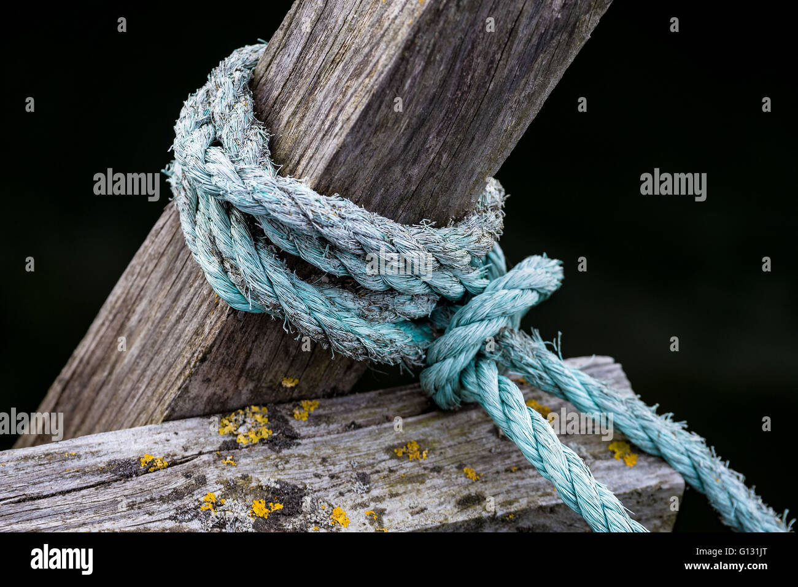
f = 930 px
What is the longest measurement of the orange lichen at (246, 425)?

20 mm, roughly.

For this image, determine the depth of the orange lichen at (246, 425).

Around 371 mm.

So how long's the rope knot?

I'd say 73 mm.

